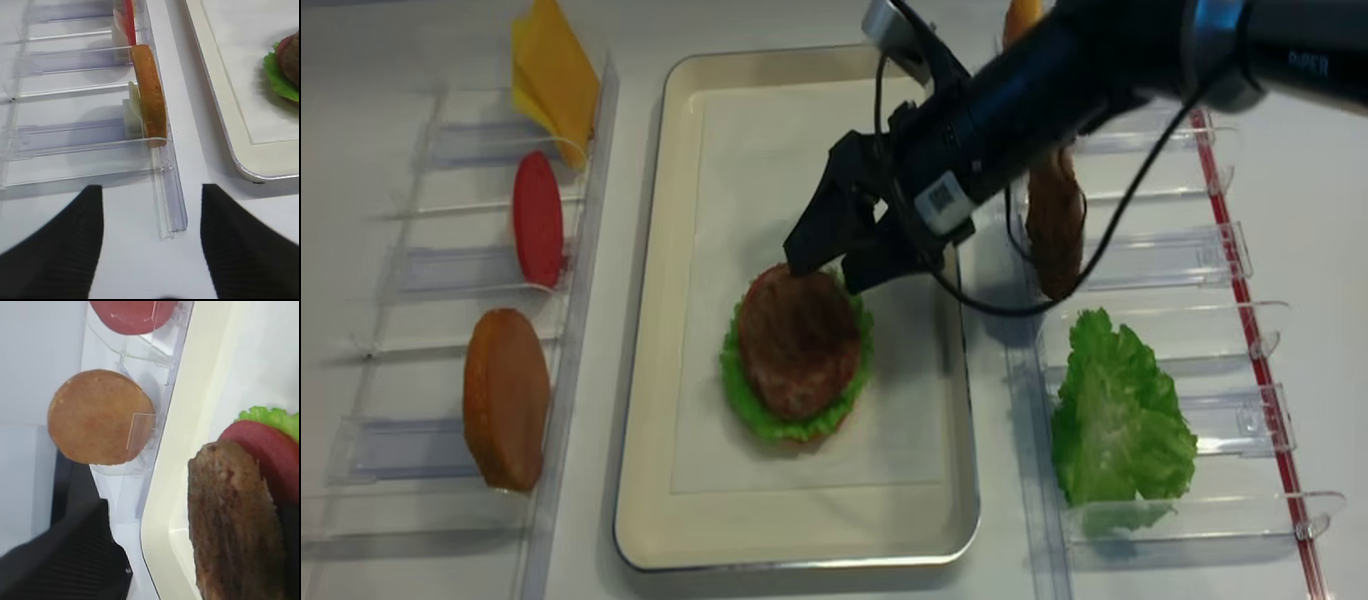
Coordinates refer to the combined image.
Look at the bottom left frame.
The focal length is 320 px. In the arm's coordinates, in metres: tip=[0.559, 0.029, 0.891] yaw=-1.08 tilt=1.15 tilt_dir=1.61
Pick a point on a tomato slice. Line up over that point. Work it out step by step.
Tomato slice: at (275, 463)
Spot straight below the gripper: (227, 514)
Error right in the image ~ 0.004 m
Error up in the image ~ 0.020 m
Image right, in the arm's axes = (cos(yaw), sin(yaw)) = (cos(-1.08), sin(-1.08)) = (0.471, -0.882)
Image up, in the arm's axes = (-sin(yaw), cos(yaw)) = (0.882, 0.471)
Move = error right * image right + error up * image up = 0.004 * (0.471, -0.882) + 0.020 * (0.882, 0.471) = (0.020, 0.006) m
Target = tip + move = (0.559, 0.029) + (0.020, 0.006) = (0.579, 0.035) m
Distance to move = sqrt(0.020**2 + 0.006**2) = 0.021 m
Lined up before the move (within 0.02 m)? 0.021 >= 0.02, so no
